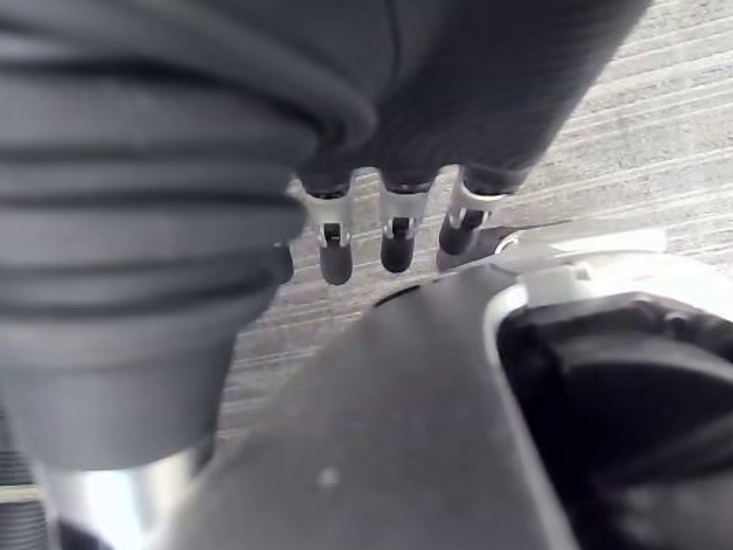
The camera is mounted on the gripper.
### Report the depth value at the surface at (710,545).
Approx. 64mm.

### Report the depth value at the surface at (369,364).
Approx. 82mm.

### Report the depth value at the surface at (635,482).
Approx. 76mm.

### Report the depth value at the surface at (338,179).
Approx. 140mm.

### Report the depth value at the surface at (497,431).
Approx. 62mm.

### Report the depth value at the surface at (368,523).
Approx. 49mm.

